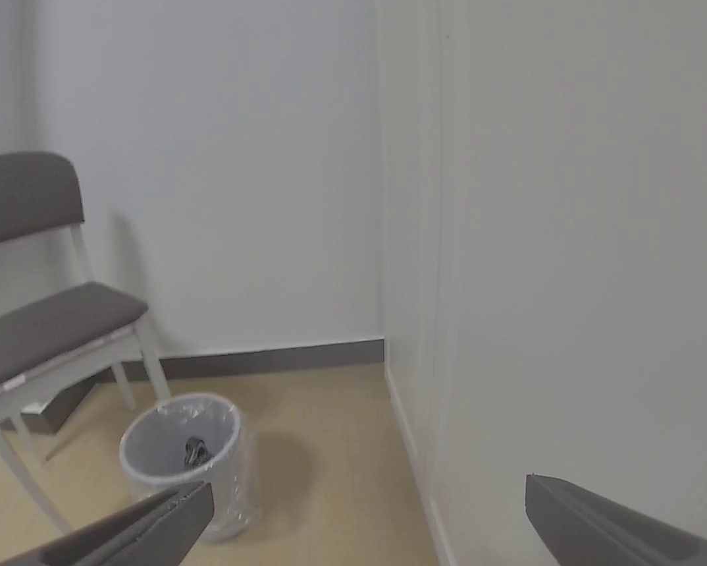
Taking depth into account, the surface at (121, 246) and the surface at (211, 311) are 35 centimeters apart.
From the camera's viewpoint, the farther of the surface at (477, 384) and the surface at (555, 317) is the surface at (477, 384).
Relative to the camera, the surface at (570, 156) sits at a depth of 17 centimeters.
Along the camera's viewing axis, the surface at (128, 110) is 80 centimeters out.
